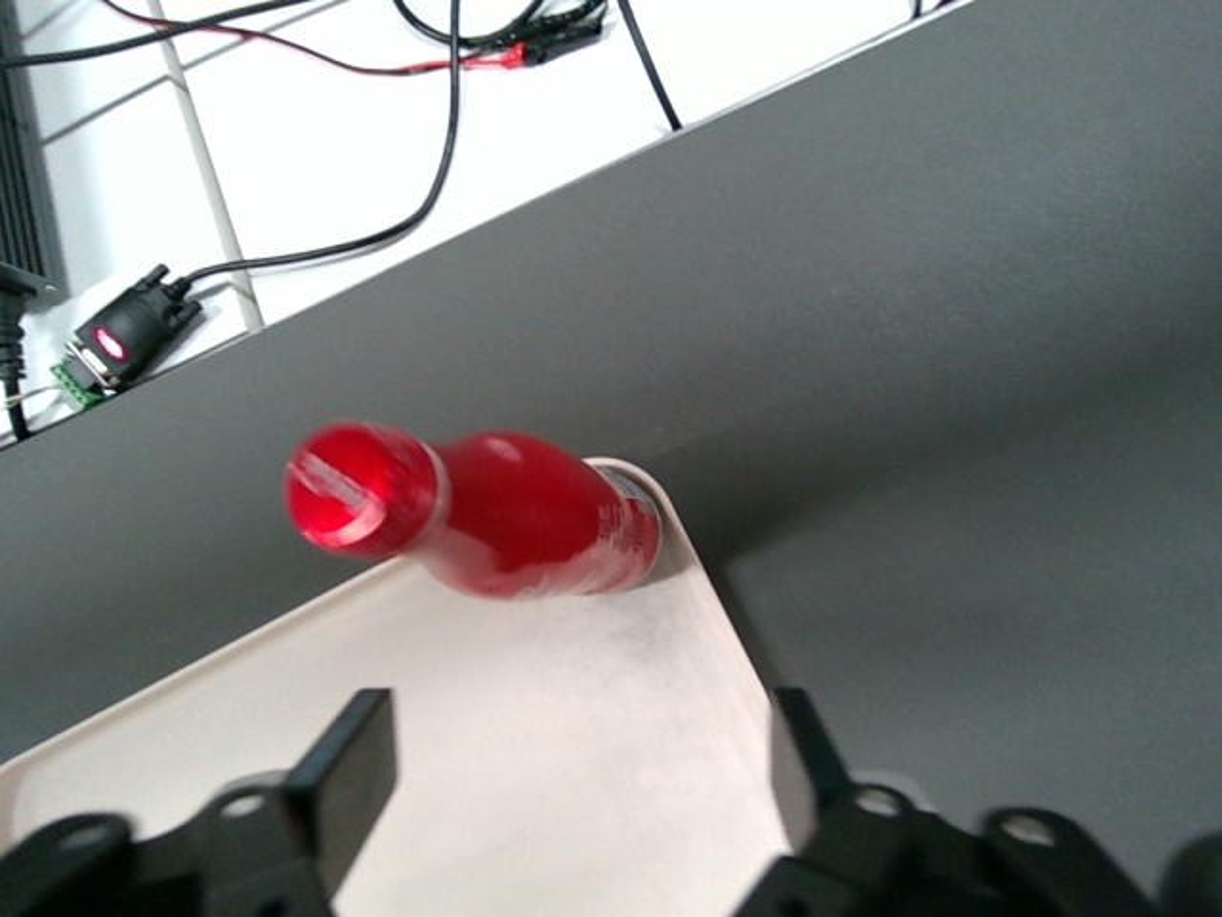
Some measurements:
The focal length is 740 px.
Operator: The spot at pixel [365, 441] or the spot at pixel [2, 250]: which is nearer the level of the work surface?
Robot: The spot at pixel [2, 250].
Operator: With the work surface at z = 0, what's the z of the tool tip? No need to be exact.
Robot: 162 millimetres.
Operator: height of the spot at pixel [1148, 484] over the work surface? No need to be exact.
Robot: 0 millimetres.
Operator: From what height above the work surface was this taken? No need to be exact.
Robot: 319 millimetres.
